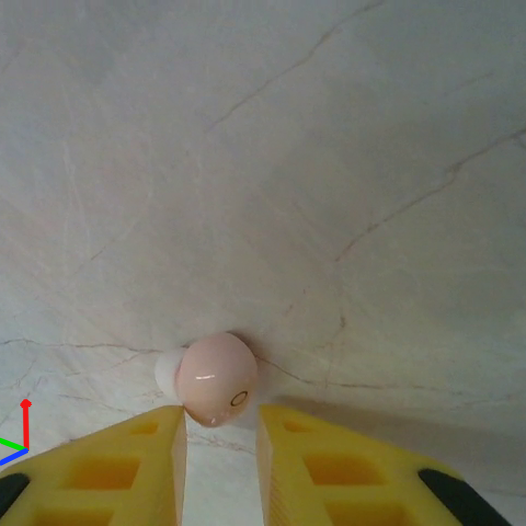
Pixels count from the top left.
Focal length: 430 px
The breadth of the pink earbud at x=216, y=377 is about 1.9cm.
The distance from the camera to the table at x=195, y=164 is 7.2cm.
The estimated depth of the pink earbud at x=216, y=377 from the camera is 8.3cm.
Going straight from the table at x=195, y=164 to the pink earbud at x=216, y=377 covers 4.0cm.
